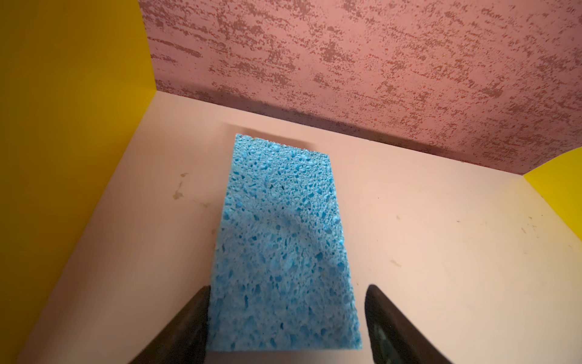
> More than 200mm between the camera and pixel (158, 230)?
nope
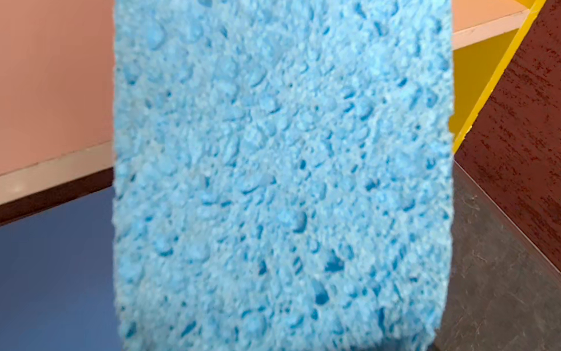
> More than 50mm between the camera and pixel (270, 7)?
yep
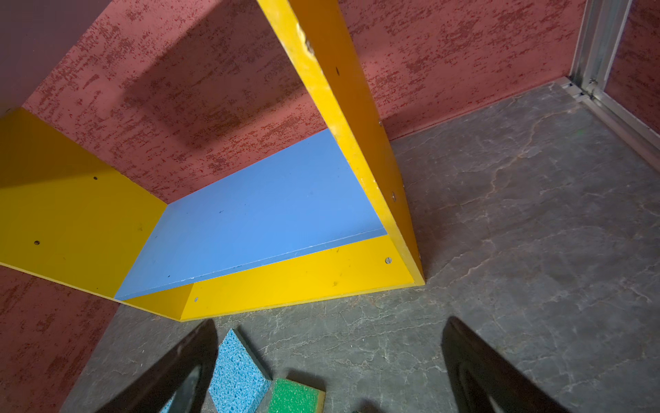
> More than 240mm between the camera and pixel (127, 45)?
yep
